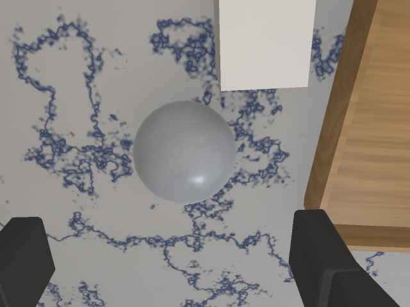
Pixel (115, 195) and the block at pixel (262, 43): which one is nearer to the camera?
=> The block at pixel (262, 43).
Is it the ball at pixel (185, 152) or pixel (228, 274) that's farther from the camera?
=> Pixel (228, 274).
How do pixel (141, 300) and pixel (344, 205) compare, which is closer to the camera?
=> Pixel (344, 205).
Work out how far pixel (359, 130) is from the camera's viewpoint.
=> Approximately 20.9 cm.
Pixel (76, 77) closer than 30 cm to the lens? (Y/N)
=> Y.
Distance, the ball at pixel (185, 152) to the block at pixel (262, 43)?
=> Approximately 6.1 cm.
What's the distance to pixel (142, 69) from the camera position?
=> Approximately 19.1 cm.
